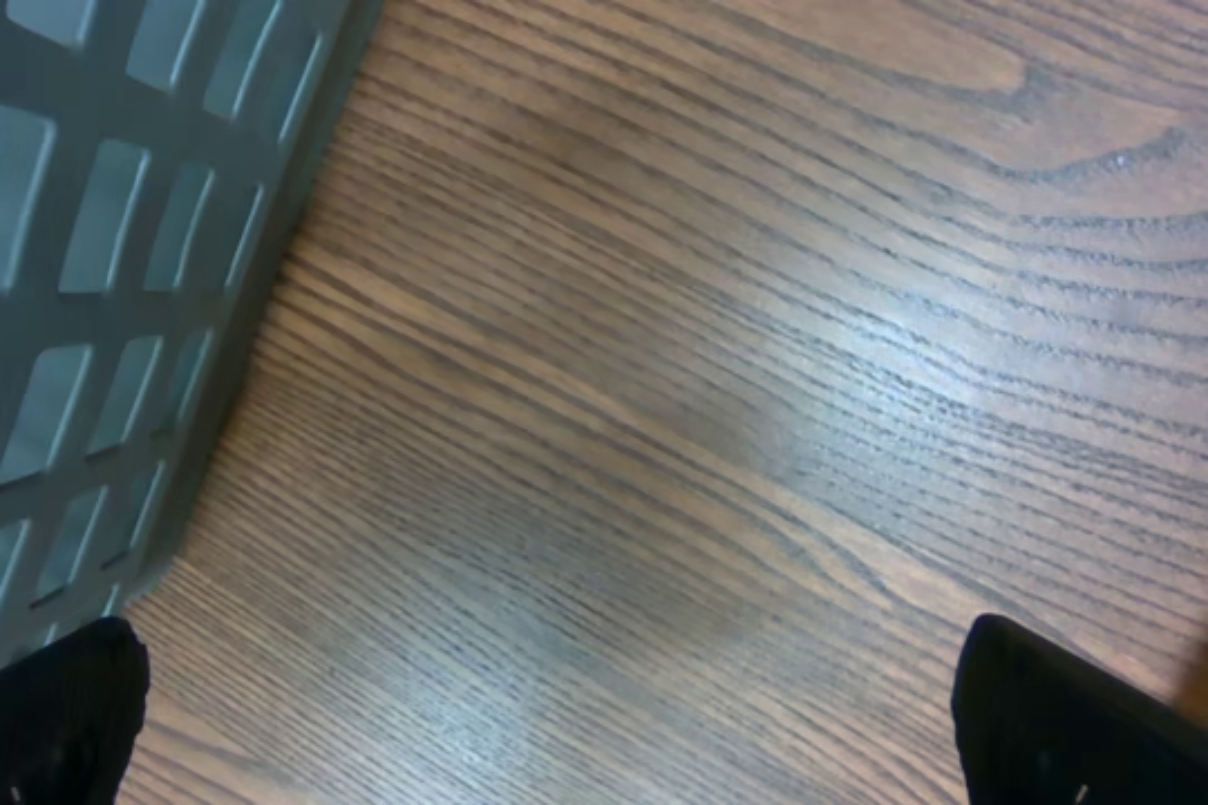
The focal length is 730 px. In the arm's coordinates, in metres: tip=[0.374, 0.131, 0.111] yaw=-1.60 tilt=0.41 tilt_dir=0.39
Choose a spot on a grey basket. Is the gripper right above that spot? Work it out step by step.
Grey basket: pixel (68, 144)
Where the gripper would land: (600, 486)
Error right in the image ≈ -0.083 m
Error up in the image ≈ 0.074 m
Image right, in the arm's axes = (cos(yaw), sin(yaw)) = (cos(-1.60), sin(-1.60)) = (-0.029, -1.000)
Image up, in the arm's axes = (-sin(yaw), cos(yaw)) = (1.000, -0.029)
Move = error right * image right + error up * image up = -0.083 * (-0.029, -1.000) + 0.074 * (1.000, -0.029) = (0.076, 0.081) m
New position = tip + move = (0.374, 0.131) + (0.076, 0.081) = (0.450, 0.212) m
Distance to move = sqrt(0.076^2 + 0.081^2) = 0.111 m
Lined up (within 0.02 m)? 0.111 >= 0.02, so no
